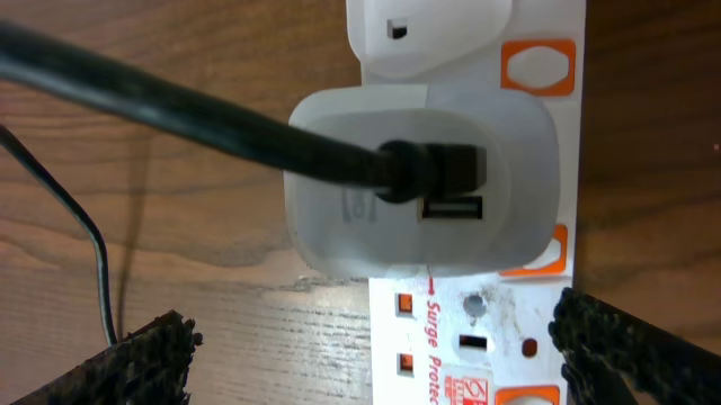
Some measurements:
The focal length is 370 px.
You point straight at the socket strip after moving 4 cm right and 3 cm down.
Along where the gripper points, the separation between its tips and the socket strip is 2 cm.
